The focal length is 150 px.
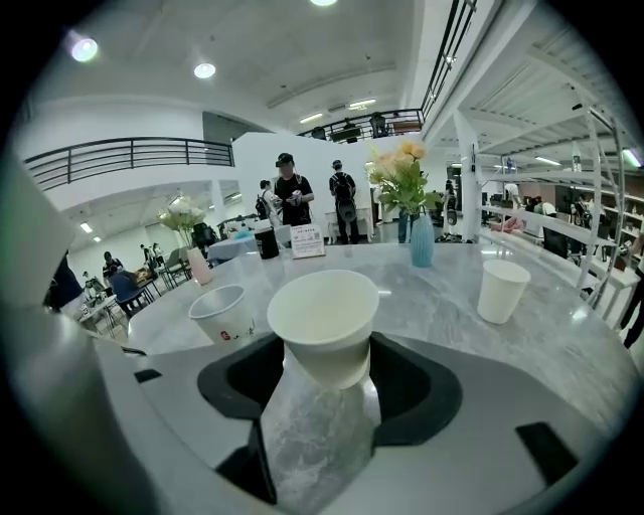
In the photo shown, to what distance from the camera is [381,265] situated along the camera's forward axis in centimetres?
39.3

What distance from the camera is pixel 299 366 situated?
16.1 cm

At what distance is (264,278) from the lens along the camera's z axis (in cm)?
42.8

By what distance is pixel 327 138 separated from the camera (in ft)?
14.268

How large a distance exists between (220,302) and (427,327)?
29.3 cm

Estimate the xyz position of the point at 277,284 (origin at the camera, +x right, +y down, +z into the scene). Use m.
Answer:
(-0.126, 0.062, 0.380)

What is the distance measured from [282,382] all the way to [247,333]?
0.241 ft

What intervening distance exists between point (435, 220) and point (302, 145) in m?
4.386

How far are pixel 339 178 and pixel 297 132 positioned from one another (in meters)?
4.614

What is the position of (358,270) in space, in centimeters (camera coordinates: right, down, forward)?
(8.4, 2.6, 38.6)

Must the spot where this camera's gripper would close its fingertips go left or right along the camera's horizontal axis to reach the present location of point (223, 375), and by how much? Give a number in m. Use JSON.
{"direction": "left", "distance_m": 0.033}

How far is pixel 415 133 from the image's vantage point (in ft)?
10.837

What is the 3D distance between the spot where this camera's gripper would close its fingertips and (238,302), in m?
0.105

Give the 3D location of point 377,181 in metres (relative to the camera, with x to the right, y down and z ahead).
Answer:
(0.125, -0.191, 0.334)

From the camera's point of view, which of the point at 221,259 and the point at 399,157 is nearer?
the point at 399,157

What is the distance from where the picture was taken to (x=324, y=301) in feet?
0.330

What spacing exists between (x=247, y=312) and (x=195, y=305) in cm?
7.3

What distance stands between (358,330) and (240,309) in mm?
150

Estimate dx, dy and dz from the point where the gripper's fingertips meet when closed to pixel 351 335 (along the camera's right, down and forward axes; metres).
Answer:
(0.019, -0.019, -0.042)

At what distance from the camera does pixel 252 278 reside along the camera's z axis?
0.443 metres

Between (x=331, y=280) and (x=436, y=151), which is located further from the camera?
(x=436, y=151)

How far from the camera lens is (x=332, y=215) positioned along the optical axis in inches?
133.21

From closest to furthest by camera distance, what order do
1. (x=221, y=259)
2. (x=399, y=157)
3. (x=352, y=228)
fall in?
(x=399, y=157) < (x=221, y=259) < (x=352, y=228)

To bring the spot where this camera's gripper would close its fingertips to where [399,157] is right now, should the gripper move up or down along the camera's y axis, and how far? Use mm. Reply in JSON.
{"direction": "up", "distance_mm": 271}

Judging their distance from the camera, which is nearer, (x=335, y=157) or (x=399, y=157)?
(x=399, y=157)

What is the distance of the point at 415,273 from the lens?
32.3cm

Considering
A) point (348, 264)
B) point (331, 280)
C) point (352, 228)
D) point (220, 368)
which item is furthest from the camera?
point (352, 228)
